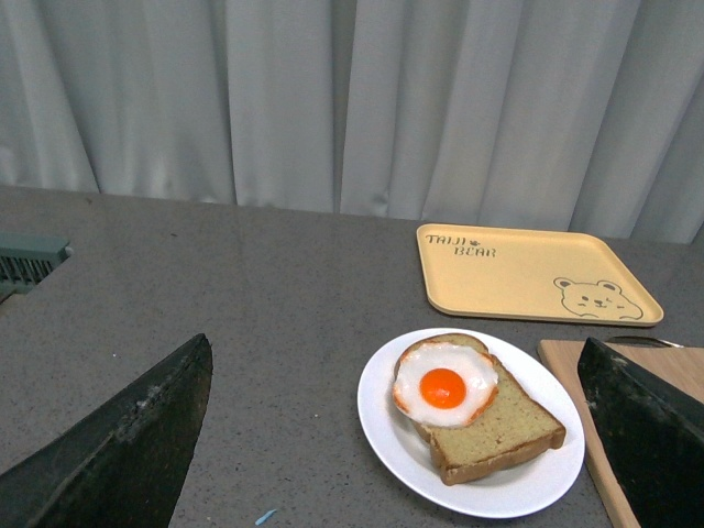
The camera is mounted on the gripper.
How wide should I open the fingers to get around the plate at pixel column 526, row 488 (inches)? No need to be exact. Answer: ~8 inches
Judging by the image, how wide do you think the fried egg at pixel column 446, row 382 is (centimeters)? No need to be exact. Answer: ~9 centimeters
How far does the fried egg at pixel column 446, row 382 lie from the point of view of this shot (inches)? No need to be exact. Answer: ~15 inches
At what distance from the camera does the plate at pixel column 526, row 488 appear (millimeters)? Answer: ~340 millimeters
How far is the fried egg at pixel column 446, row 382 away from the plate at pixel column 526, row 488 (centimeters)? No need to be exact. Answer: ~10 centimeters
